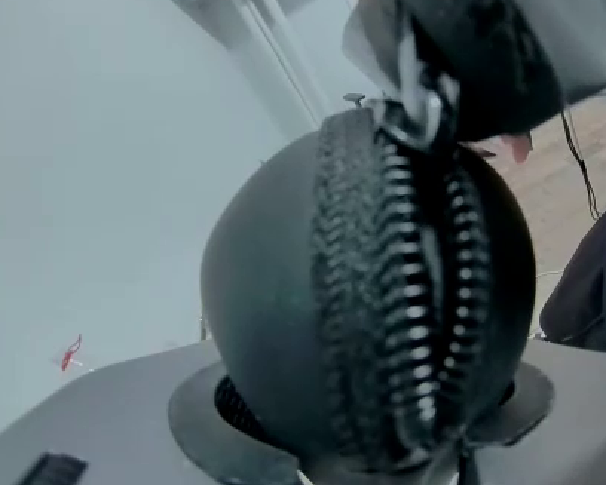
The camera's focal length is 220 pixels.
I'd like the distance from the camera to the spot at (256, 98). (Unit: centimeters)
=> Approximately 177.3 centimeters.
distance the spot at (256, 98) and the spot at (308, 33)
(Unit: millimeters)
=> Roughly 714 millimeters.
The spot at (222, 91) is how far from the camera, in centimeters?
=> 129.1 centimeters, roughly.
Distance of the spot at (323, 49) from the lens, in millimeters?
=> About 1502 millimeters.
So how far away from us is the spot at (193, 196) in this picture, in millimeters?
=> Depth: 838 millimeters.
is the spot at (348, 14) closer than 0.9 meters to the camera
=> no
